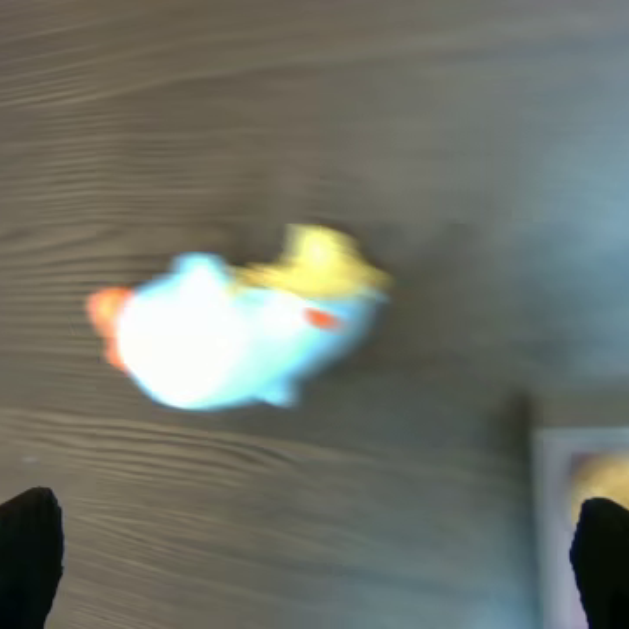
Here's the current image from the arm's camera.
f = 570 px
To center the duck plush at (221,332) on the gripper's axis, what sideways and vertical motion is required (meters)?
Left by 0.048m / down by 0.056m.
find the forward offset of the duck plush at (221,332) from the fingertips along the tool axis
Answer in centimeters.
17.3cm.
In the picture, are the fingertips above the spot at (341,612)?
Yes.
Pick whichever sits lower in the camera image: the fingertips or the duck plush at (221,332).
The fingertips.
